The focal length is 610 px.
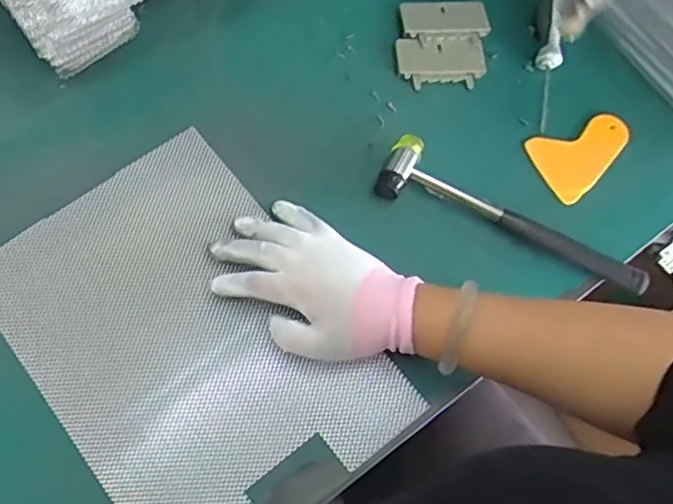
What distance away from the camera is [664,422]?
0.406 m

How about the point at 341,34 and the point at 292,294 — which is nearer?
the point at 292,294

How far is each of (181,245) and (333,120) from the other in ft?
0.644

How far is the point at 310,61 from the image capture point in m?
0.627

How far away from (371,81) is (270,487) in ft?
1.290

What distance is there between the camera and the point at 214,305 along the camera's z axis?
51.7cm

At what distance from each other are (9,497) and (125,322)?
164mm

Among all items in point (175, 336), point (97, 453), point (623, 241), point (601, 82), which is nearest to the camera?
point (97, 453)

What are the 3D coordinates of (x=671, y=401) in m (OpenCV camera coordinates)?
(0.198, 0.091, 0.407)

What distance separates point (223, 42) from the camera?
63.1cm

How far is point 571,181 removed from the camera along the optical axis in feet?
2.129

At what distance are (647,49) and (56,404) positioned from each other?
2.100 feet

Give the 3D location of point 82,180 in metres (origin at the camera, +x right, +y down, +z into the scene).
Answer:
(-0.245, -0.070, 0.564)

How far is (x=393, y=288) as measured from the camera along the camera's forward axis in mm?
505

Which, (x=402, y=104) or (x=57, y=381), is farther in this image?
(x=402, y=104)

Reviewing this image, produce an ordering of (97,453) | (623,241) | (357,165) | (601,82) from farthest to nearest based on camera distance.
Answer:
(623,241)
(601,82)
(357,165)
(97,453)

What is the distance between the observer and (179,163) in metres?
0.556

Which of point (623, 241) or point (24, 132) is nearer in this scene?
point (24, 132)

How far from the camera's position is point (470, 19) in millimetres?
663

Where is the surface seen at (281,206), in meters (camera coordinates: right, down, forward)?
(-0.052, -0.041, 0.556)

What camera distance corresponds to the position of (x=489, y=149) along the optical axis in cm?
63.6

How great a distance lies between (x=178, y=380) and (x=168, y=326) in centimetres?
4.7

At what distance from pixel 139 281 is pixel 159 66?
0.767 feet
